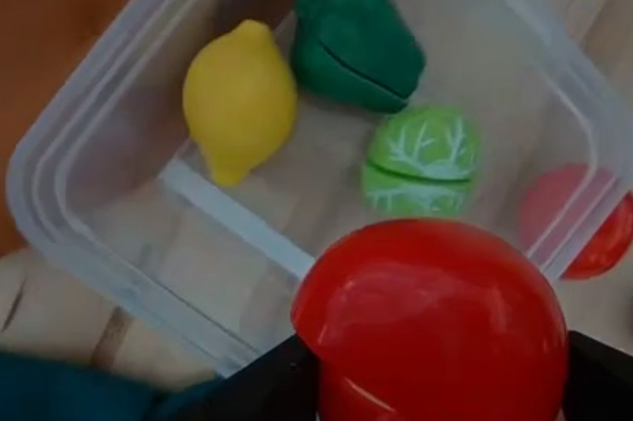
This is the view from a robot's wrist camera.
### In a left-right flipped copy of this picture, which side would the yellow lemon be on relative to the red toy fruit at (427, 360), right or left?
right

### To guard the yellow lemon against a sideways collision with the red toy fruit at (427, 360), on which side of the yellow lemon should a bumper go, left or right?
right

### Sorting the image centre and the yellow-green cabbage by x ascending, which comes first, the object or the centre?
the centre

